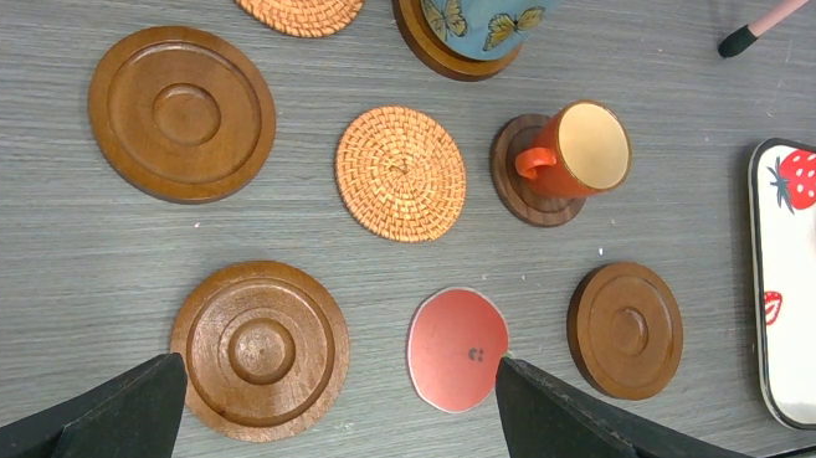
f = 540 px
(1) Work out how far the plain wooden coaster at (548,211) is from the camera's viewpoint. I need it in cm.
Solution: 40.9 cm.
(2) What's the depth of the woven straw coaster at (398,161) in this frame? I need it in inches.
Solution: 14.6 in.
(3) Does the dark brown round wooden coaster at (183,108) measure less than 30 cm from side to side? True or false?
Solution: True.
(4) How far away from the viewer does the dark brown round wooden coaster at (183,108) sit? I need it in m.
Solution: 0.327 m.
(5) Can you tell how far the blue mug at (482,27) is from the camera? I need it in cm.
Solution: 36.2 cm.
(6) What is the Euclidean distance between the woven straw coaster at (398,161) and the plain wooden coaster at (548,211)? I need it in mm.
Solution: 127 mm.
